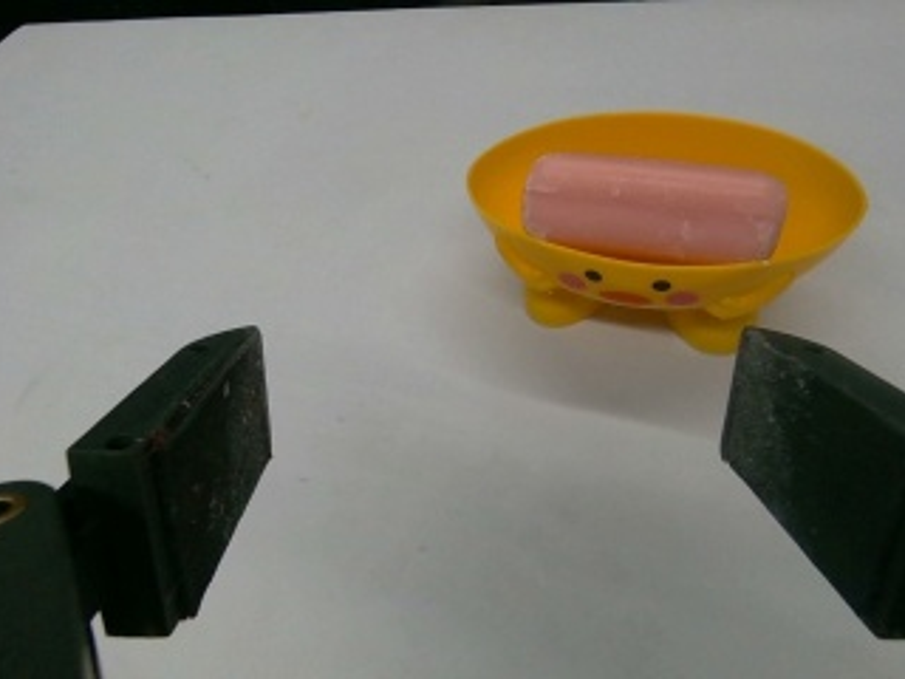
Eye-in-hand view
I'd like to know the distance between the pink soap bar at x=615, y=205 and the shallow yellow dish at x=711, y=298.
1.7 inches
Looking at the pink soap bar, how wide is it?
1.2 inches
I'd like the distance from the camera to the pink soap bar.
7.3 inches
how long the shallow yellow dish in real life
4.5 inches
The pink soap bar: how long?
3.0 inches
